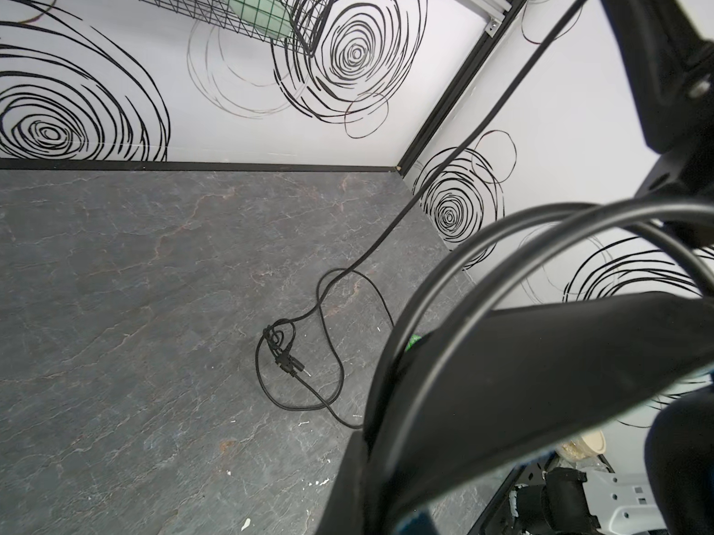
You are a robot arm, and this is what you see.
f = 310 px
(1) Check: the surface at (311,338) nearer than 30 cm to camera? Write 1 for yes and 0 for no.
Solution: 0
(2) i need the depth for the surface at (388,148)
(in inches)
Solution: Around 34.3 in.
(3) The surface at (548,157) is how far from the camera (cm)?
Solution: Around 64.9 cm.
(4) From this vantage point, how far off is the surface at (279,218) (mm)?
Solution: Around 613 mm.
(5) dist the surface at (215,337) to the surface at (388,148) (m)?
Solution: Around 0.658 m.
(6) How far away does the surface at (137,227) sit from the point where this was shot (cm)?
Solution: Around 48.1 cm.
